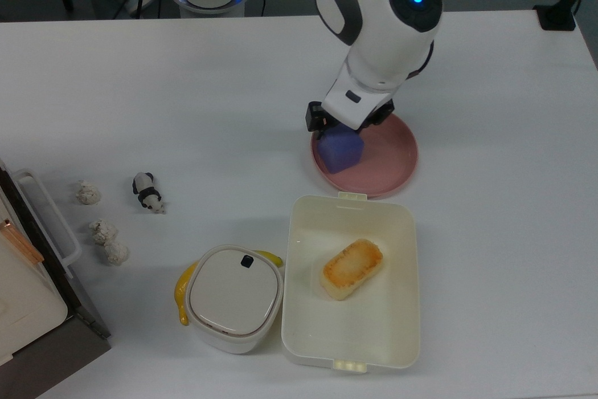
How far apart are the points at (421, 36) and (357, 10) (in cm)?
8.6
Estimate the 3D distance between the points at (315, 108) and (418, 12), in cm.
25.7
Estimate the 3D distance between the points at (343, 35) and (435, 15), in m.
0.119
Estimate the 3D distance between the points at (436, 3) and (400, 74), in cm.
10.4
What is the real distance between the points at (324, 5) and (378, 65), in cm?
10.9
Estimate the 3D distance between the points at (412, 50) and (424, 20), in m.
0.038
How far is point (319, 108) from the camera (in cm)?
81.4
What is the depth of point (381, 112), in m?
0.838
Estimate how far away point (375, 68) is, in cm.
65.4
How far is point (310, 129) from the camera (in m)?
0.859
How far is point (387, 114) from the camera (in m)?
0.843
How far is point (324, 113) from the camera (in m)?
0.855
